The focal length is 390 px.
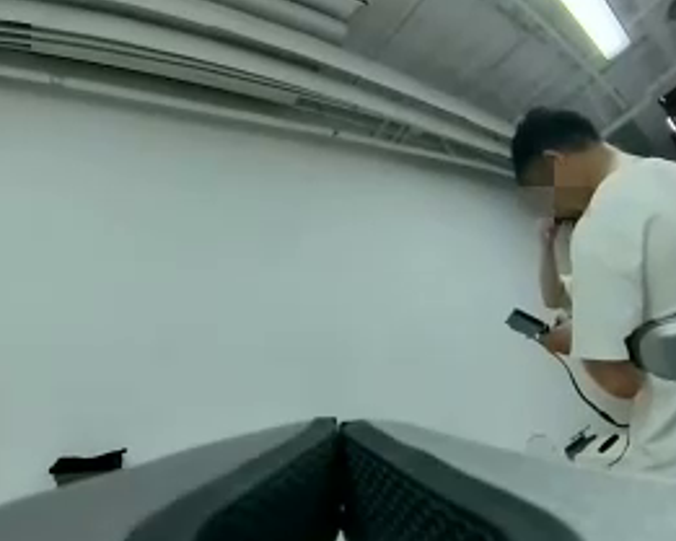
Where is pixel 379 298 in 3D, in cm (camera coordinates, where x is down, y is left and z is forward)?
(13.8, -19.8, 187.2)

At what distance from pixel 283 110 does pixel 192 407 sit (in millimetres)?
1560

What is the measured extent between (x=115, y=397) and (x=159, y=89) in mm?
1337

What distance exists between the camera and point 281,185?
6.167 feet

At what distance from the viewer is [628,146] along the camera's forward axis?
3.710m

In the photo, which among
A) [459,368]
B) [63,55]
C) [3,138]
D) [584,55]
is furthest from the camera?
[584,55]

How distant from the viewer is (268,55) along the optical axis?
1.633 meters

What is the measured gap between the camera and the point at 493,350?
7.125ft

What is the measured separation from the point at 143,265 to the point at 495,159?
9.365 feet

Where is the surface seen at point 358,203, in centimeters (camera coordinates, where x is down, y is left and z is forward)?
(-37.2, -11.4, 213.2)

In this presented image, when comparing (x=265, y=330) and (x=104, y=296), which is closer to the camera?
(x=104, y=296)

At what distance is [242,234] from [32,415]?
101.6 centimetres

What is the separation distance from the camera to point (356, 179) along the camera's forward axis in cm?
222.4

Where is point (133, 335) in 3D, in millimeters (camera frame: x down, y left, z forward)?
(222, 671, 1206)

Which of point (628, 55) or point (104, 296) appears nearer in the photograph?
point (104, 296)

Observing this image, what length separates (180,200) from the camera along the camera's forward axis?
152.9cm

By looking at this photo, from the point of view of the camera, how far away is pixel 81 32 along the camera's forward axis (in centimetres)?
118.8

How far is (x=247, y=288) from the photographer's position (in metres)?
1.519

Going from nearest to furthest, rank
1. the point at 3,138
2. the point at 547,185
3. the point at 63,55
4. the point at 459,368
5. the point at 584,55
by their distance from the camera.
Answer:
the point at 547,185
the point at 3,138
the point at 63,55
the point at 459,368
the point at 584,55

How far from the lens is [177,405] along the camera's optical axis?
1.184 m

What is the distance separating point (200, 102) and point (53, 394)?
4.516 ft

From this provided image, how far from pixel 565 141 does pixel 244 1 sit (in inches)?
52.98
